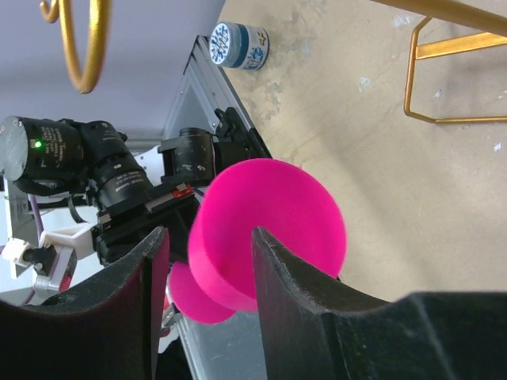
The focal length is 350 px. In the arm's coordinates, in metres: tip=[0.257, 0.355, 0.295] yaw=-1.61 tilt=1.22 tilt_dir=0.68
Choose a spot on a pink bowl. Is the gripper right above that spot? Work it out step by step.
Pink bowl: at (262, 194)
Spot straight below the gripper: (505, 194)
Error right in the image ≈ -0.024 m
Error up in the image ≈ 0.010 m
Image right, in the arm's axes = (cos(yaw), sin(yaw)) = (cos(-1.61), sin(-1.61)) = (-0.039, -0.999)
Image up, in the arm's axes = (-sin(yaw), cos(yaw)) = (0.999, -0.039)
Move = error right × image right + error up × image up = -0.024 × (-0.039, -0.999) + 0.010 × (0.999, -0.039) = (0.011, 0.024) m
Goal = tip + move = (0.257, 0.355) + (0.011, 0.024) = (0.268, 0.379) m
Distance to move = √(0.011² + 0.024²) = 0.026 m
Lined up (within 0.02 m)? 0.026 ≥ 0.02, so no
